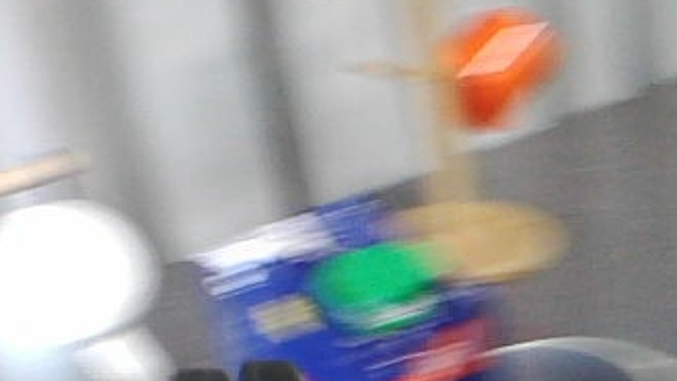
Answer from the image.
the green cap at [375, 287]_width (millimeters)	36
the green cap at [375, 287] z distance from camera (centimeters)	30.5
